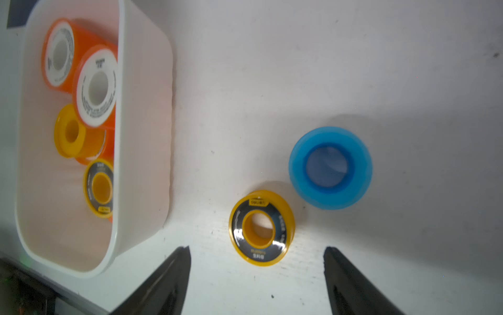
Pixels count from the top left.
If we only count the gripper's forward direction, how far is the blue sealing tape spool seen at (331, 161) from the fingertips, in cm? About 6.4 cm along the axis.
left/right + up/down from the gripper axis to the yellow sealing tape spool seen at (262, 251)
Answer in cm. The alignment correction needed for the yellow sealing tape spool seen at (262, 251) in gripper coordinates is 0.7 cm right and 4.0 cm down.
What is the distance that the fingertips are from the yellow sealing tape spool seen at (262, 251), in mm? About 53 mm straight-line.
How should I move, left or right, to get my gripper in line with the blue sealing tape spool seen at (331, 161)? Right for the blue sealing tape spool seen at (331, 161).
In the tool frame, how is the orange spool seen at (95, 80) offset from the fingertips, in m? The TCP reaches the orange spool seen at (95, 80) after a tool-frame translation of 0.153 m left, 0.073 m up and 0.118 m forward.
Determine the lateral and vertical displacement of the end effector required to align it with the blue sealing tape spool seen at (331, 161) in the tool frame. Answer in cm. To center the blue sealing tape spool seen at (331, 161) on the tool axis, the gripper moves 6.2 cm right and 2.1 cm up.
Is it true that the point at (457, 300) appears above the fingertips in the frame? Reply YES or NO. NO.
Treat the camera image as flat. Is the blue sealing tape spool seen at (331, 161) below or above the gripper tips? In the camera image, the blue sealing tape spool seen at (331, 161) is above the gripper tips.
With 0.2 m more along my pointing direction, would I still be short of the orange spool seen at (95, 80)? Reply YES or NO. NO
